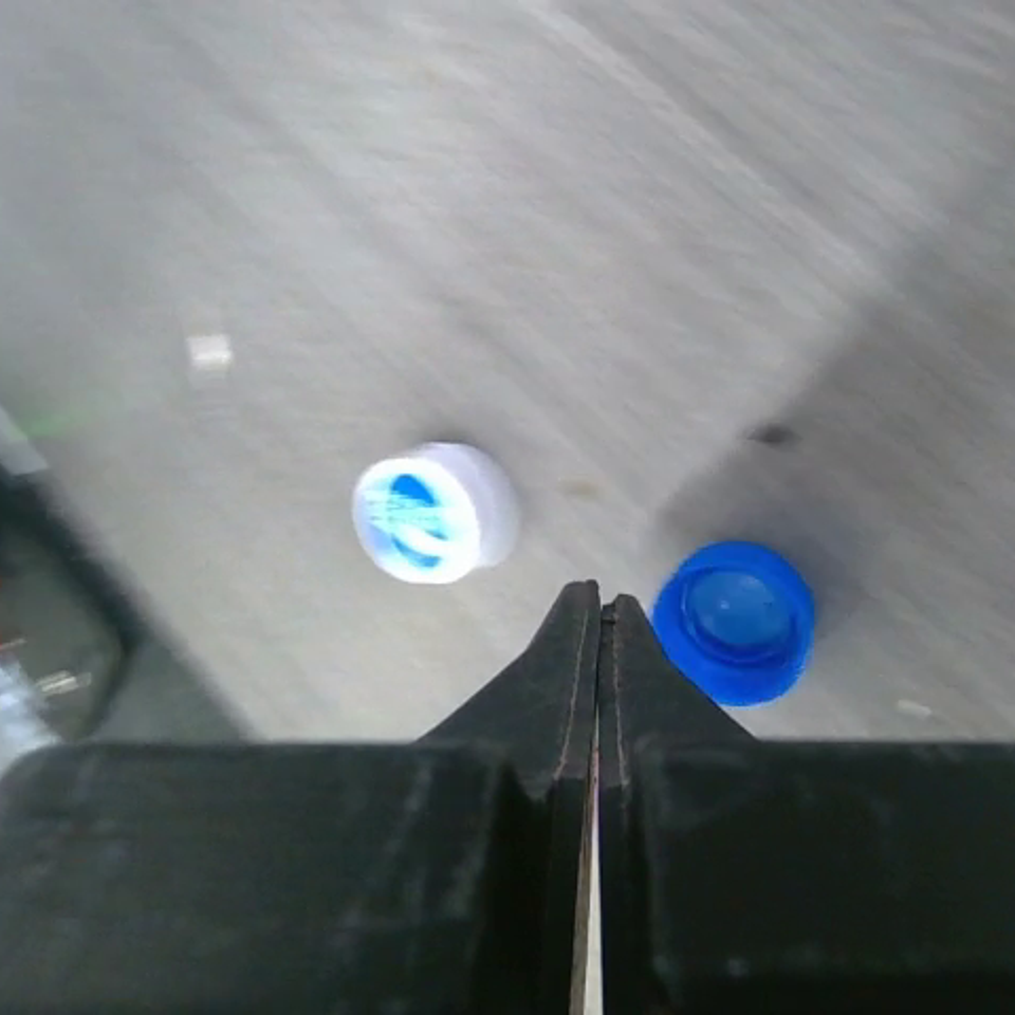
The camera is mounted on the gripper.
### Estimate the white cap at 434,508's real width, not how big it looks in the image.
0.04 meters

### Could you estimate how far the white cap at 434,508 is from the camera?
0.18 meters

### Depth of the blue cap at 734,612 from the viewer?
0.16 meters

